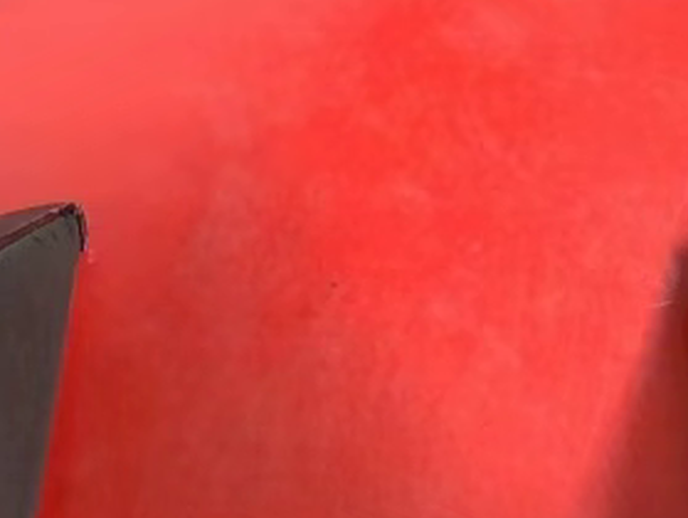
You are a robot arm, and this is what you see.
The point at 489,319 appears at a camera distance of four inches.
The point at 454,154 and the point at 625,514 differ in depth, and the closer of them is the point at 625,514.
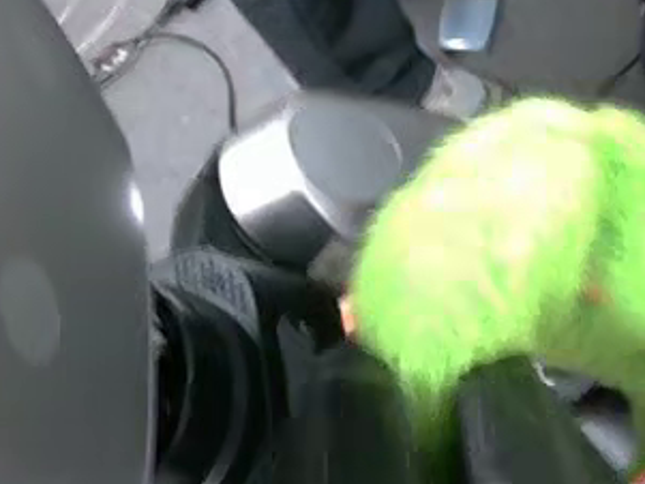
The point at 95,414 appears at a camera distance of four inches.
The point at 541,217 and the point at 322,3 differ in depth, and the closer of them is the point at 541,217.
